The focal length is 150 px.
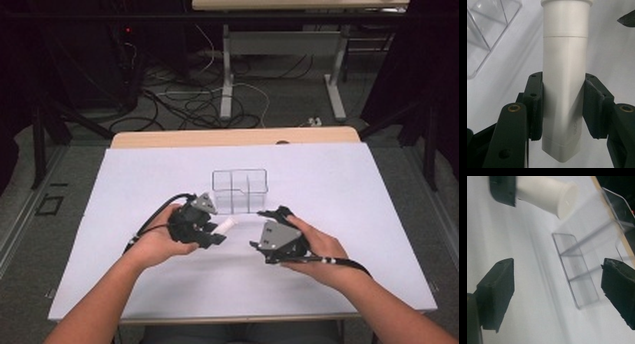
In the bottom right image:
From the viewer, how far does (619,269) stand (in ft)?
0.274

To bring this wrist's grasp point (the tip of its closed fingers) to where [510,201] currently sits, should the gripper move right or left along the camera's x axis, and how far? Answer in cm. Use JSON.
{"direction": "left", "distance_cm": 3.6}

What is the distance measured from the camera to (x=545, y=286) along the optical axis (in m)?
0.196

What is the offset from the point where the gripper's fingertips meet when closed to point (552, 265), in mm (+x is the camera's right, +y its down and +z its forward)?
(-2, 2, 106)

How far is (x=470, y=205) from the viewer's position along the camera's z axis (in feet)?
0.593

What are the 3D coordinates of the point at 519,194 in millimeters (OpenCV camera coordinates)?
(-25, -52, 118)

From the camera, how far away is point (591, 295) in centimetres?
23.6

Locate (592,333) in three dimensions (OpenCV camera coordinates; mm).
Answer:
(56, 100, 209)

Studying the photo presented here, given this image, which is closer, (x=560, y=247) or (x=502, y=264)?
(x=502, y=264)

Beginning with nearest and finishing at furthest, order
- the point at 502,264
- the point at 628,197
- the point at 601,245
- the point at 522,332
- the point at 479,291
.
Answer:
the point at 479,291, the point at 502,264, the point at 522,332, the point at 601,245, the point at 628,197

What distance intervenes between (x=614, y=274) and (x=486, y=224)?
15.9 cm

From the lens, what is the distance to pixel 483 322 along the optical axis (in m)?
0.066

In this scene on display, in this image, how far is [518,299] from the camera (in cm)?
16.7

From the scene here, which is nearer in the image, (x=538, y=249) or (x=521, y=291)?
(x=521, y=291)

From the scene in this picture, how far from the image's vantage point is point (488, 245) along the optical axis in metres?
0.172

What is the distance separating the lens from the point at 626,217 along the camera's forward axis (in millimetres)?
208

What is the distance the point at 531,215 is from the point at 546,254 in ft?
0.225

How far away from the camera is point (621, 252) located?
0.528ft

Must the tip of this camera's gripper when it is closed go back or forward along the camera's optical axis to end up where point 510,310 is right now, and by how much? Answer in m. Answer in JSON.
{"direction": "forward", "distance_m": 0.044}

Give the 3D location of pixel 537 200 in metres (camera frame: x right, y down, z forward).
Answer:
(-0.010, -0.044, 0.112)

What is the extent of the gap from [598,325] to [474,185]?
25.9 centimetres

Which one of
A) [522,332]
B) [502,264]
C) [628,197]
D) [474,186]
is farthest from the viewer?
[628,197]

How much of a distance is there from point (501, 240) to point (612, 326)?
0.208m

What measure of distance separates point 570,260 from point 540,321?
3.70 inches

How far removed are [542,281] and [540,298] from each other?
22 millimetres

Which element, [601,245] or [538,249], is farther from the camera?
[538,249]

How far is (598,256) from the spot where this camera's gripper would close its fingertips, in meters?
0.086
